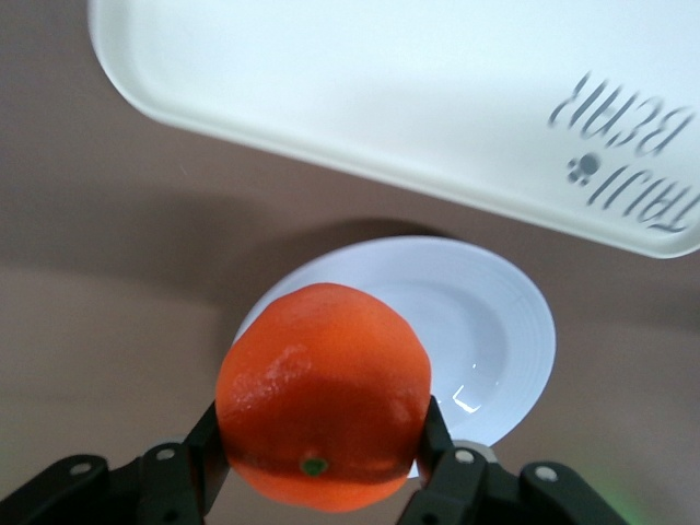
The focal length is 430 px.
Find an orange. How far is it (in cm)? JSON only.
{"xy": [324, 382], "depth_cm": 12.1}
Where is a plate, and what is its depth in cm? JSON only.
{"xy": [479, 317], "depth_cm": 28.6}
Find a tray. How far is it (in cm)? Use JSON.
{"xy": [548, 115], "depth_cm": 23.4}
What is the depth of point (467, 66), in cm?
21.5
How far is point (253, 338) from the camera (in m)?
0.133
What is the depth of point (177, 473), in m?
0.103
